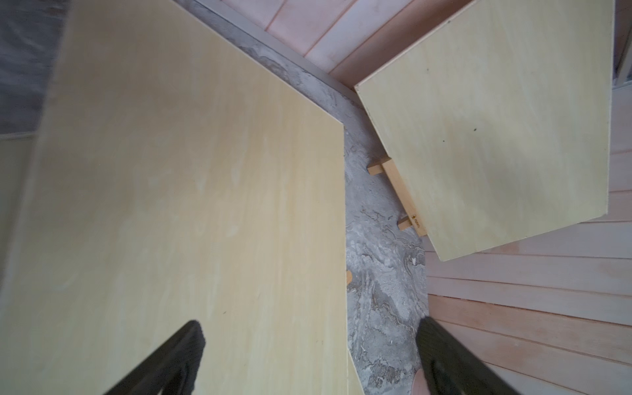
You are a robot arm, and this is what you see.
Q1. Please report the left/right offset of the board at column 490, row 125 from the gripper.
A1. I'd say 282 mm to the right.

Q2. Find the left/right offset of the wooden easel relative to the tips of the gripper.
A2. 141 mm to the right, approximately.

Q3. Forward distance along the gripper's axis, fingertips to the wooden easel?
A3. Close to 338 mm.

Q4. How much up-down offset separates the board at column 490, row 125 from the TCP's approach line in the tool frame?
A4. Around 32 mm up, I think.

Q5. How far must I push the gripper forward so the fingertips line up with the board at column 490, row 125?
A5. I'd say 296 mm.

